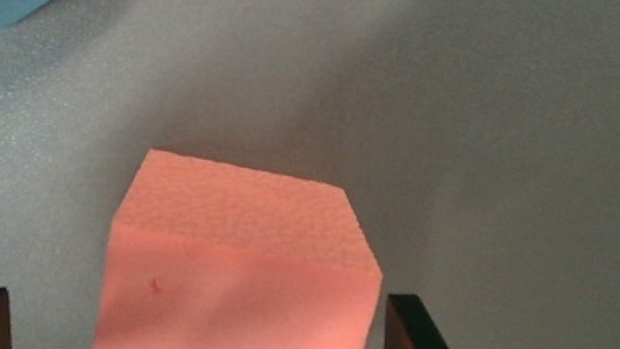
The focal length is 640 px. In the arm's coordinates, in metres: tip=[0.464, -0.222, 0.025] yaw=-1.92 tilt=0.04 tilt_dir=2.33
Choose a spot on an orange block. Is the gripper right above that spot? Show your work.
Orange block: pixel (242, 283)
Where the gripper would land: (198, 325)
Gap right in the image ≈ 0.012 m
Gap up in the image ≈ 0.023 m
Image right, in the arm's axes = (cos(yaw), sin(yaw)) = (cos(-1.92), sin(-1.92)) = (-0.342, -0.940)
Image up, in the arm's axes = (-sin(yaw), cos(yaw)) = (0.940, -0.342)
Move = gap right × image right + gap up × image up = 0.012 × (-0.342, -0.940) + 0.023 × (0.940, -0.342) = (0.018, -0.019) m
Goal = tip + move = (0.464, -0.222) + (0.018, -0.019) = (0.482, -0.241) m
Distance to move = √(0.018² + (-0.019)²) = 0.026 m
Lined up (within 0.02 m)? 0.026 ≥ 0.02, so no
